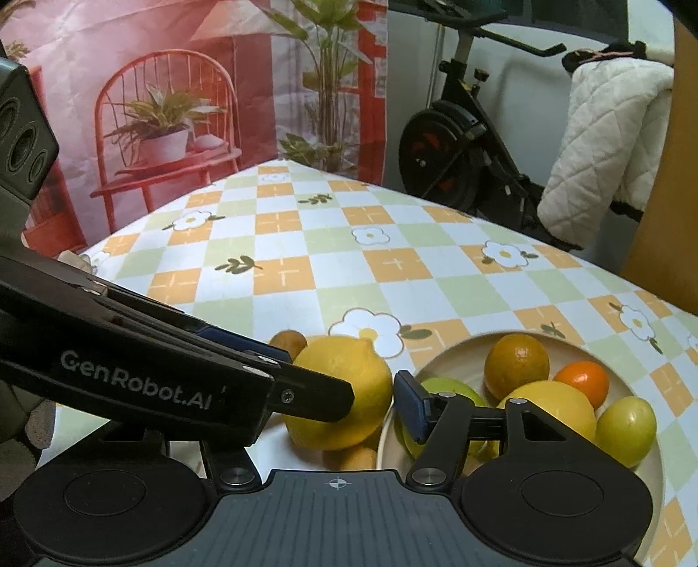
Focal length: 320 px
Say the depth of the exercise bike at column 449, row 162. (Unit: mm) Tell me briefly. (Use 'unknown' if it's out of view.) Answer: It's roughly 1055 millimeters from the lens.
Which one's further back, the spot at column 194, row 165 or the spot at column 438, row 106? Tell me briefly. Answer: It would be the spot at column 438, row 106.
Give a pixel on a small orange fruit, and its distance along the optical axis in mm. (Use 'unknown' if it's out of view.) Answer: column 584, row 383, 154 millimeters
